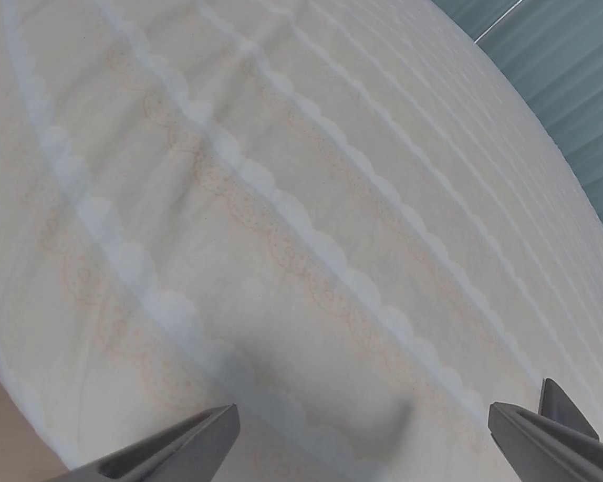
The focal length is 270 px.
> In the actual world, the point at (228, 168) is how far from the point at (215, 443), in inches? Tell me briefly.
About 5 in.
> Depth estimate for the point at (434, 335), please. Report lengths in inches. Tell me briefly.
6 in from the camera.
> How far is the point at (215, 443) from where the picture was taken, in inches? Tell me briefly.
3 in or so.
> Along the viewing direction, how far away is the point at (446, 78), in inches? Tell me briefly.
Depth: 15 in.
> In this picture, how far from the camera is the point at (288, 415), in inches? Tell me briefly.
About 4 in.
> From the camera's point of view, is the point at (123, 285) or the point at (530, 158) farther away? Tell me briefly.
The point at (530, 158) is farther.
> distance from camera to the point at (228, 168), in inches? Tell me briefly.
The depth is 6 in.
